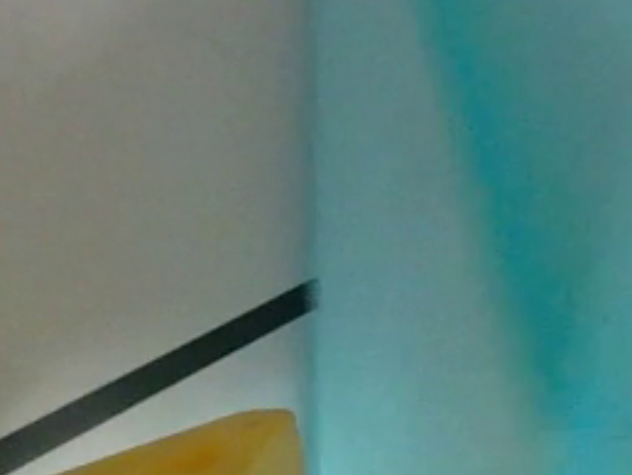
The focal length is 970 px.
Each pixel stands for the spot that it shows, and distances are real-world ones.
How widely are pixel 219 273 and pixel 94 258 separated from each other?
0.052 ft

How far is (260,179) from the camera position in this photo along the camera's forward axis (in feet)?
0.418

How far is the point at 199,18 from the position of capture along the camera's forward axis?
0.121 m

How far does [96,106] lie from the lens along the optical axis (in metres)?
0.115

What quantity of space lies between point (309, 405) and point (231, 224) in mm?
27

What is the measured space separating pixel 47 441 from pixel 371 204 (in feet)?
0.156

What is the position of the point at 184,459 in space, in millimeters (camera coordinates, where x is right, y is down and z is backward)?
(-10, 18, -86)

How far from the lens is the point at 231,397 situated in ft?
0.420

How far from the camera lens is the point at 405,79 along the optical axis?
13.1 cm

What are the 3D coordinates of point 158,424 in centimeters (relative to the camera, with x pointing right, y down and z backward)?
(-1.8, 2.2, -12.3)

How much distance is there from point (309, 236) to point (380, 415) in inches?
0.99

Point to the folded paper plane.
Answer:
[618,204]

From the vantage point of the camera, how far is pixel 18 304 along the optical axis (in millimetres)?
112

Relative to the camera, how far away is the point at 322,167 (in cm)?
13.2

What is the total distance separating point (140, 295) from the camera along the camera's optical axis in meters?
0.120
